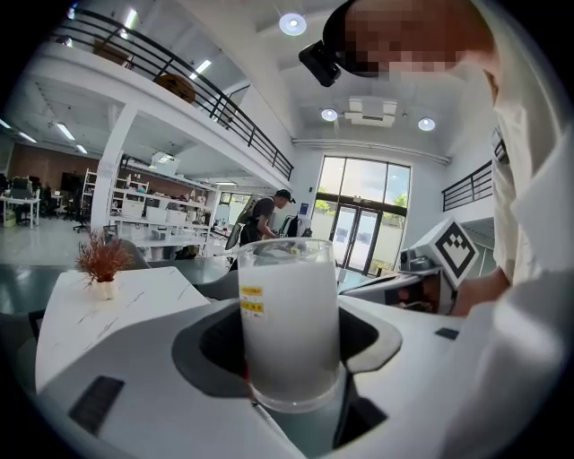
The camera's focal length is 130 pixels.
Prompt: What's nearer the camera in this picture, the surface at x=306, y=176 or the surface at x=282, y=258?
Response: the surface at x=282, y=258

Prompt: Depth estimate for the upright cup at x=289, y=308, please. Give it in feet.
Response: 0.3 feet

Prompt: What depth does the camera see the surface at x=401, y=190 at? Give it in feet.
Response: 13.1 feet

